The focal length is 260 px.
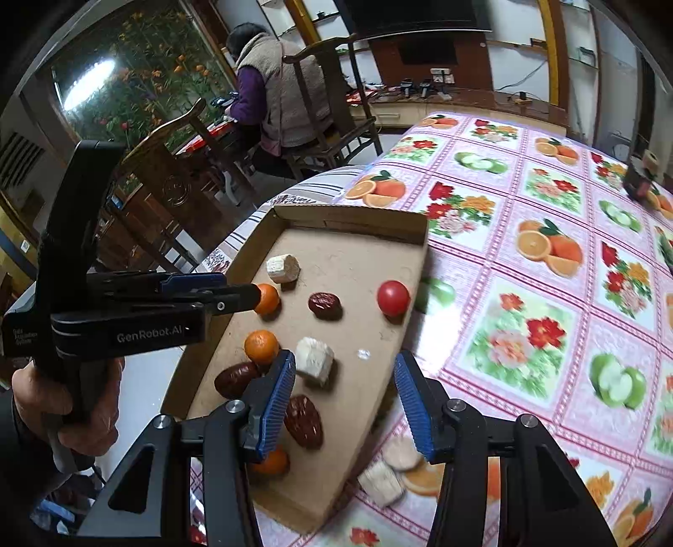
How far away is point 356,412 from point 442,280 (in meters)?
0.150

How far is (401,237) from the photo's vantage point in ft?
0.910

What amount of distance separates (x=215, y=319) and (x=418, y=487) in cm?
27.0

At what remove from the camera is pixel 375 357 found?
223mm

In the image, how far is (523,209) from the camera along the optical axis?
0.835 ft

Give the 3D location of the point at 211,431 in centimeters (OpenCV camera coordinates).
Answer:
(-4.1, 4.4, 6.5)

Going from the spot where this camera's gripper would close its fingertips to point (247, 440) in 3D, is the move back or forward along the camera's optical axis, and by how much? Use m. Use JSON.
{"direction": "back", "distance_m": 0.062}

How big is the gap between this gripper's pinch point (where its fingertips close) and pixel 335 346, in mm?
109

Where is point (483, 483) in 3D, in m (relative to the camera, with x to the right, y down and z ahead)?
(0.036, 0.050, 0.045)

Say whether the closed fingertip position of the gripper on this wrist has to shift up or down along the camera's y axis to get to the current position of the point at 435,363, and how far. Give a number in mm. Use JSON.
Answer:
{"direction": "down", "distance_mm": 27}

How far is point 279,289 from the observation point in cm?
29.2

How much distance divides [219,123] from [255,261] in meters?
1.836

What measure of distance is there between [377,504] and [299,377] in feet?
0.442

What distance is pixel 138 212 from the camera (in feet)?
5.960

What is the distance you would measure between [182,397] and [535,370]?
14.18 inches

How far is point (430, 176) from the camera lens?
0.331m

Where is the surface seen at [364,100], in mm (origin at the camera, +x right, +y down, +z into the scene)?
(111, -997, 1100)

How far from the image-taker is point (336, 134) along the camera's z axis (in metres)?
1.145

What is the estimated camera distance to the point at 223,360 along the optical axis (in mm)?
263

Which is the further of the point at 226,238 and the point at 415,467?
the point at 226,238

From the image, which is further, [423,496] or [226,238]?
[226,238]

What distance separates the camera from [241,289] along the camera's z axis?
0.166 meters

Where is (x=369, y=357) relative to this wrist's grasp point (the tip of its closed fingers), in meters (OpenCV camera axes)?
(0.022, 0.024, 0.095)

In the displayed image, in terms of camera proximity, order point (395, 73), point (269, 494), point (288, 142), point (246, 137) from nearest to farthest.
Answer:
point (269, 494)
point (288, 142)
point (246, 137)
point (395, 73)

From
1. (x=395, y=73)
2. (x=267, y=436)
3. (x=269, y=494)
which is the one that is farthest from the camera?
(x=395, y=73)

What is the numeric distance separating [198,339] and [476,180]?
0.365 metres

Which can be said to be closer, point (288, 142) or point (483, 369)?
point (483, 369)
